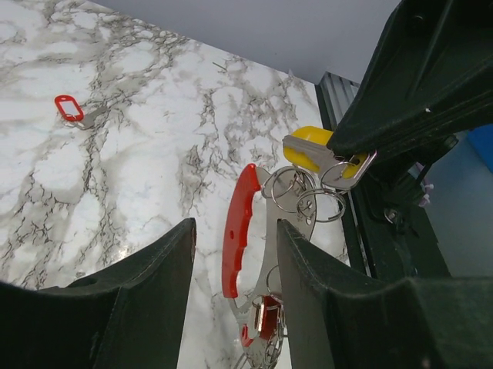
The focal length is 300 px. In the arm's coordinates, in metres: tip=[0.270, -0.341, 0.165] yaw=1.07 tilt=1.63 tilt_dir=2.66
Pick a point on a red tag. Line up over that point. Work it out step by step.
Red tag: pixel (65, 103)
Where the gripper would land: (186, 325)
Gap right in the picture ≈ -0.184 m
Gap up in the picture ≈ 0.233 m
Picture right, in the arm's axes = (cos(yaw), sin(yaw)) = (cos(1.07), sin(1.07)) = (0.480, 0.877)
Picture up, in the arm's axes = (-sin(yaw), cos(yaw)) = (-0.877, 0.480)
Move = gap right × picture right + gap up × picture up = -0.184 × (0.480, 0.877) + 0.233 × (-0.877, 0.480) = (-0.293, -0.050) m
Goal = tip + move = (0.270, -0.341) + (-0.293, -0.050) = (-0.023, -0.391) m
Length of the move = √((-0.293)² + (-0.050)²) = 0.297 m
Lined up before moving (within 0.02 m)? 0.297 ≥ 0.02, so no
